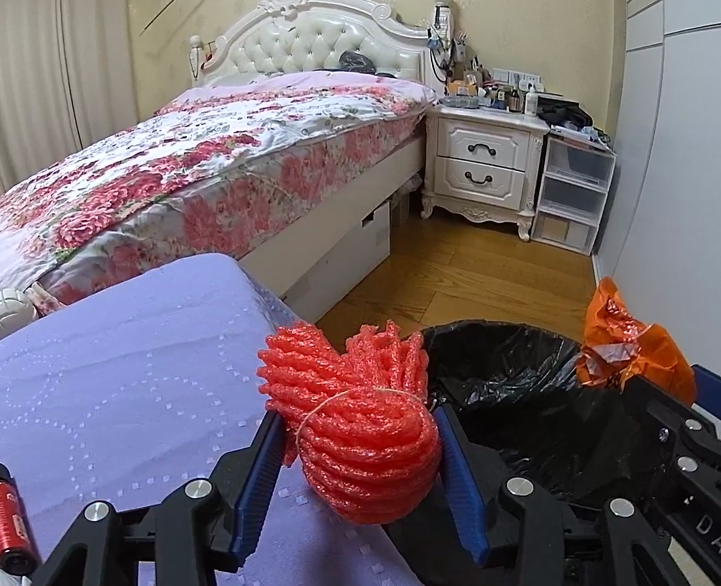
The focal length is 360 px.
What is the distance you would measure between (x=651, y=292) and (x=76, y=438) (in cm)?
103.8

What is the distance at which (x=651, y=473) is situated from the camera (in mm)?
185

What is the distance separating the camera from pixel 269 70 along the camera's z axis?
1.932 meters

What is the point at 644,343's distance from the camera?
120 millimetres

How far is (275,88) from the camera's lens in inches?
61.94

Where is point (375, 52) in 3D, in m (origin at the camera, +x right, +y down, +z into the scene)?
(0.081, -1.312, 1.650)

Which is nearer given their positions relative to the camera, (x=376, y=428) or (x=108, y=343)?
(x=376, y=428)

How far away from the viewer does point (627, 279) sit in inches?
35.18

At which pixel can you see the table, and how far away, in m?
[117,381], 0.181 m

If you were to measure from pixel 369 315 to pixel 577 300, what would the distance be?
0.805 metres

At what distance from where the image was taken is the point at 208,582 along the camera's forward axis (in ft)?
0.140

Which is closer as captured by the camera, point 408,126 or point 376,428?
point 376,428

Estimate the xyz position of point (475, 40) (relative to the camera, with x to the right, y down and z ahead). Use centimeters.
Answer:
(58.8, -132.5, 147.4)

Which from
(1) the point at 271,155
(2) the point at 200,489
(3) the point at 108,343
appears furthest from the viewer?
(1) the point at 271,155

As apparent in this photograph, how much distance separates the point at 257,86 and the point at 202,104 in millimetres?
377

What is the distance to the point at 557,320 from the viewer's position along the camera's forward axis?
44.22 inches

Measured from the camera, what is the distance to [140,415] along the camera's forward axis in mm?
161

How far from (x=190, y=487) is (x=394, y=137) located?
1.326m
